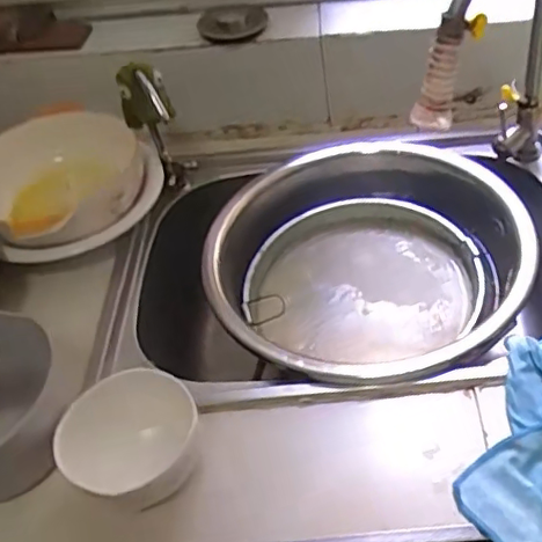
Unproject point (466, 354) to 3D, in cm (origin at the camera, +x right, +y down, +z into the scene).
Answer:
(17.6, 7.5, 57.6)

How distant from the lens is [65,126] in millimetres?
781

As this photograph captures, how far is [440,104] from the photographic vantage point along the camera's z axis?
0.593 m

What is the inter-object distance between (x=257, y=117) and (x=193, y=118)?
78 mm

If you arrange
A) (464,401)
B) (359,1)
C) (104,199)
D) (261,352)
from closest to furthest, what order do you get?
1. (464,401)
2. (261,352)
3. (104,199)
4. (359,1)

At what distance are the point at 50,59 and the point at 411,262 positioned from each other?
46.7cm

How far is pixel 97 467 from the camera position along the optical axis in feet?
1.723

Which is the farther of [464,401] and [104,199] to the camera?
[104,199]

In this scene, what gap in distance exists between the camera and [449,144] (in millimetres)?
783

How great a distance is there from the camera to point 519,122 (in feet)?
2.325

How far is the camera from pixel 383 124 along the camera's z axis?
821 mm

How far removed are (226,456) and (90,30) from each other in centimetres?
53.5

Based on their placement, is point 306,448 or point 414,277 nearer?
point 306,448

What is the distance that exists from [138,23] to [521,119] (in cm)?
47.0

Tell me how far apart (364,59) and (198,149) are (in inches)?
9.16

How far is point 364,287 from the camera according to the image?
0.744 meters

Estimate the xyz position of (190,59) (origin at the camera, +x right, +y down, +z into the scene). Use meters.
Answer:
(-0.088, -0.240, 0.766)

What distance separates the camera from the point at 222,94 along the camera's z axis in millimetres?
808

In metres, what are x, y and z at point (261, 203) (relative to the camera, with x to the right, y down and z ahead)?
(-0.009, -0.080, 0.778)

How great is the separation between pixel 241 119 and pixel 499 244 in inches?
13.94

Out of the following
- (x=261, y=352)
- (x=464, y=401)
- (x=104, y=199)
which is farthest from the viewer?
(x=104, y=199)

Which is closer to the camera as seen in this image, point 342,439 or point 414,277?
point 342,439

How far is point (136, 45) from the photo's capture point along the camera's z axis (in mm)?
808
